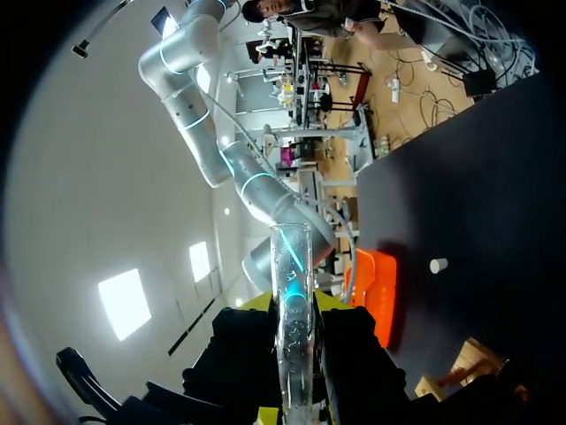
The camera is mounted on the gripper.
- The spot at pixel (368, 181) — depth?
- About 53 centimeters
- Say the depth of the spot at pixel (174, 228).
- About 234 centimeters
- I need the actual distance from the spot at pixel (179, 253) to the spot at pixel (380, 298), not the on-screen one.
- About 278 centimeters
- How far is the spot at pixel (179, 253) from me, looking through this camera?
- About 241 centimeters
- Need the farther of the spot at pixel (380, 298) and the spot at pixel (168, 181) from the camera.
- The spot at pixel (168, 181)
